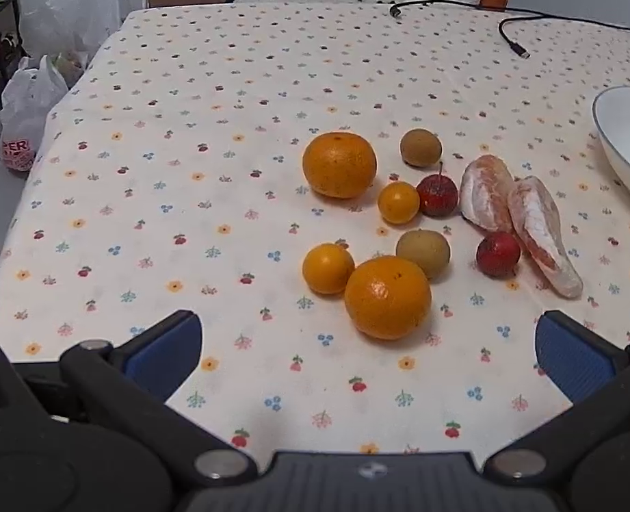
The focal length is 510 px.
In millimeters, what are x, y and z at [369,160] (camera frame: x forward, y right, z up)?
(290, 31, 55)

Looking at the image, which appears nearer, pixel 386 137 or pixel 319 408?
pixel 319 408

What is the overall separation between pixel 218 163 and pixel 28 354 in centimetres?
17.1

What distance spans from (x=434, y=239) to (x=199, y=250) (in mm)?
125

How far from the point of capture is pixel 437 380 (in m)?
0.22

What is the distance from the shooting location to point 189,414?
0.677 ft

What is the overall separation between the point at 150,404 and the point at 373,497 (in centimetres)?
4.1

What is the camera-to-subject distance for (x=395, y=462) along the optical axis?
0.207 feet

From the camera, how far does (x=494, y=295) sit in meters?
0.26

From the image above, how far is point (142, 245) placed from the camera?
0.27 m

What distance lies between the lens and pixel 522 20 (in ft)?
1.90

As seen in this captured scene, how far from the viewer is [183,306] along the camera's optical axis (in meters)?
0.25

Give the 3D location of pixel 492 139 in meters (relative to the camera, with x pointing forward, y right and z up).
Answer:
(0.362, 0.134, 0.087)

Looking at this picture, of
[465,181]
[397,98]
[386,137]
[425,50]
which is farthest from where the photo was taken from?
[425,50]

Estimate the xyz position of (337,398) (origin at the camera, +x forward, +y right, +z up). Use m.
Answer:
(0.217, 0.009, -0.062)

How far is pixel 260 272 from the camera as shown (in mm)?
265

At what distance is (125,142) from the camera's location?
336 millimetres

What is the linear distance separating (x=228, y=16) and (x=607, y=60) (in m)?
0.46

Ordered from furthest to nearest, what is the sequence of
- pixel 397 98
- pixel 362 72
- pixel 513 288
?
pixel 362 72 → pixel 397 98 → pixel 513 288

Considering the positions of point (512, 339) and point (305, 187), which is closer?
point (512, 339)

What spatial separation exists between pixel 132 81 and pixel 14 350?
265 mm

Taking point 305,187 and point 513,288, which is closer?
point 513,288

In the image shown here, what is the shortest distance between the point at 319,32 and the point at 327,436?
0.42m
